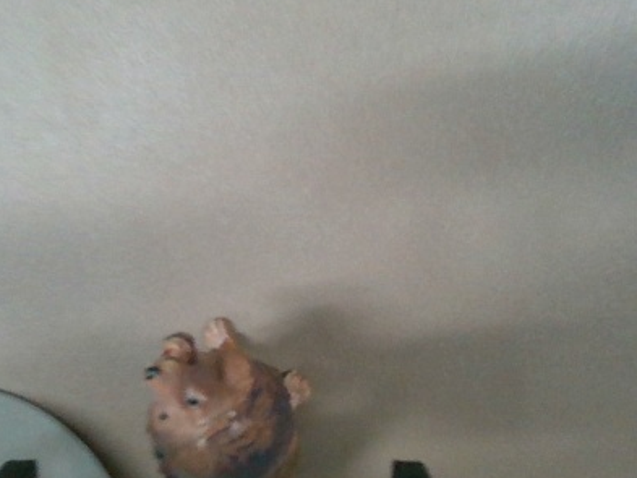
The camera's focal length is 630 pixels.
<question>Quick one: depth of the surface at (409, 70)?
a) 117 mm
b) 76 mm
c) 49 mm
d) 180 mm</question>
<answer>d) 180 mm</answer>
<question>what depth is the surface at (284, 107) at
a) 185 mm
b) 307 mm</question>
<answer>a) 185 mm</answer>
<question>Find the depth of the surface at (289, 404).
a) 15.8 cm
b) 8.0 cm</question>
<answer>a) 15.8 cm</answer>
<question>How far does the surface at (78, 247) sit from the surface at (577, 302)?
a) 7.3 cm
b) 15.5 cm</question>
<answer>b) 15.5 cm</answer>
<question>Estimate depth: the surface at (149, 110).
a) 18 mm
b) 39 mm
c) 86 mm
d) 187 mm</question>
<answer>d) 187 mm</answer>
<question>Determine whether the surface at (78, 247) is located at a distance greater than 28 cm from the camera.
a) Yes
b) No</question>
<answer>b) No</answer>
